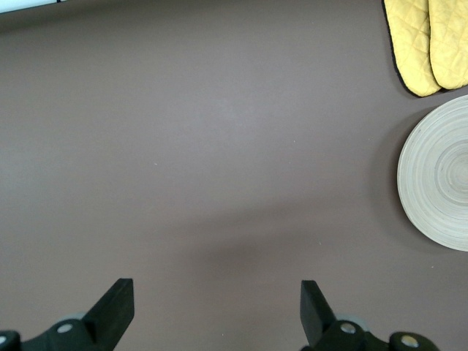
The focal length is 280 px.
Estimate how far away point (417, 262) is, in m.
0.575
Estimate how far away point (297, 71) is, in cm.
54.6
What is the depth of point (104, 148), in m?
0.570
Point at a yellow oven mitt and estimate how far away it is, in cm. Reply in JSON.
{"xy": [431, 44], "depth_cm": 52.0}
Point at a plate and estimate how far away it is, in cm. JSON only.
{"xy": [442, 176], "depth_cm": 54.4}
